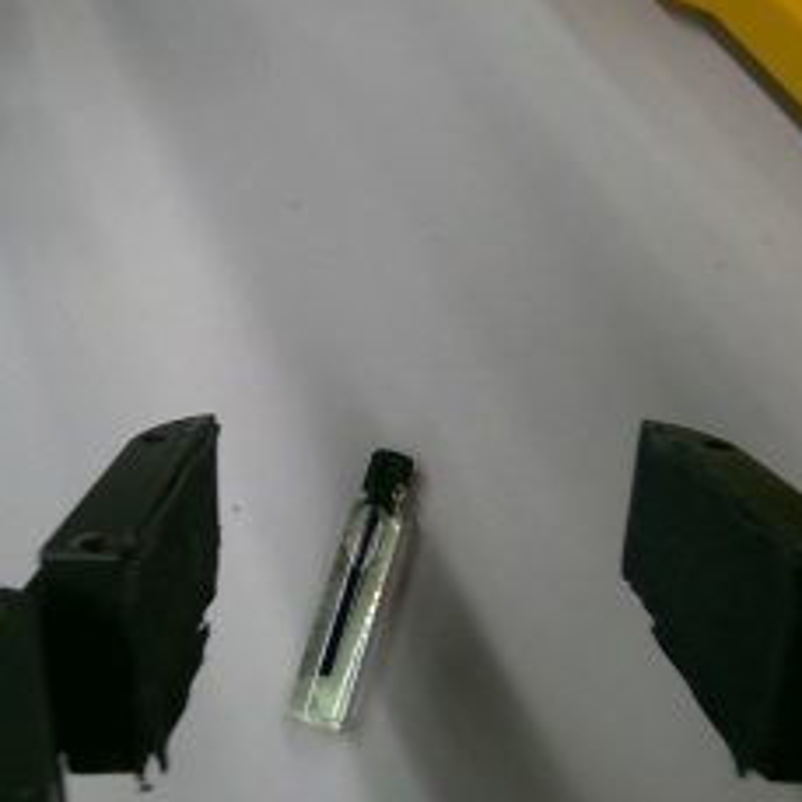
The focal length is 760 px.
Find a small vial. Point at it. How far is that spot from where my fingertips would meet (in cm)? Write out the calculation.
Where the fingertips would meet: at (409, 457), depth ≈ 11.2 cm
Small vial: at (369, 562), depth ≈ 14.1 cm
Ahead = object depth − fingertip depth = 14.1 − 11.2 = 2.9 cm
Right of the fingertips ≈ -0.5 cm
Down from the fingertips ≈ 2.1 cm
Straight-line distance = √(ahead² + right² + down²) = √(2.9² + (-0.5)² + 2.1²) = 3.6 cm
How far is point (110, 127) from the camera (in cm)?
19.6
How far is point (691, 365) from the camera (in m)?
0.15
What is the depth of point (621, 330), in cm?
15.8
